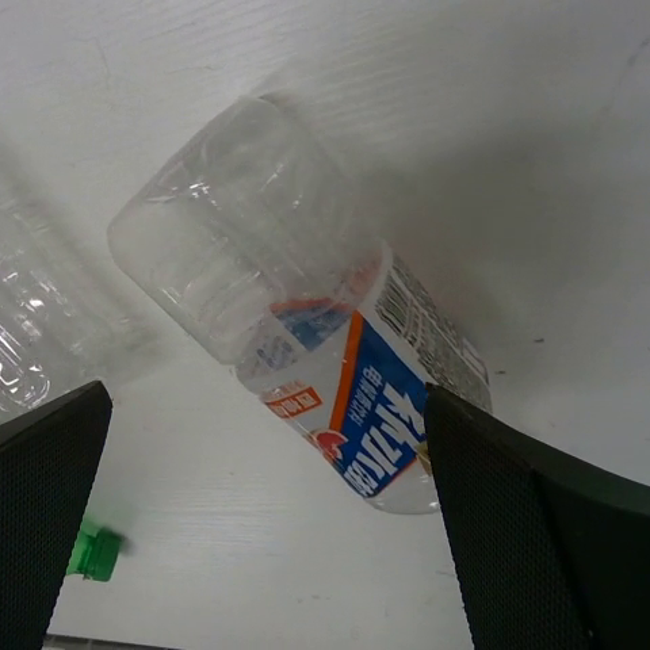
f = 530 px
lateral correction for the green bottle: 5 inches to the left
